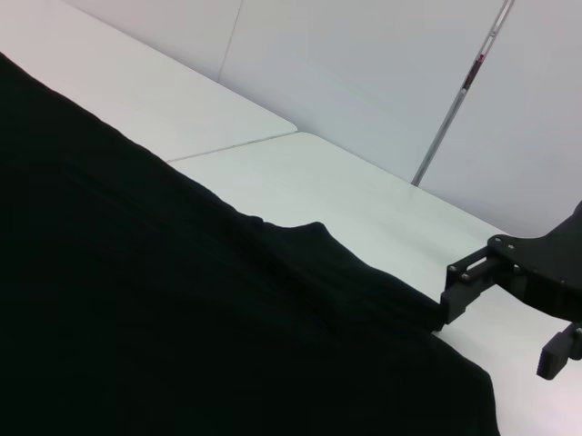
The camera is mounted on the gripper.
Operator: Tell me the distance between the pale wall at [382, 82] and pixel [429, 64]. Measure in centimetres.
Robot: They're about 7.4 centimetres apart.
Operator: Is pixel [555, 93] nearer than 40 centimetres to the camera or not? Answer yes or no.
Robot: No
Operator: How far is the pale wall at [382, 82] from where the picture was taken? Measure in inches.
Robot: 33.9 inches or so.
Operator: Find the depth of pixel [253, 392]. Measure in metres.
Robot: 0.338 metres or so.
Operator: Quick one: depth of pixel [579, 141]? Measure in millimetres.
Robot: Close to 777 millimetres.
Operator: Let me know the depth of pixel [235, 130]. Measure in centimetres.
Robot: Pixel [235, 130] sits about 78.5 centimetres away.
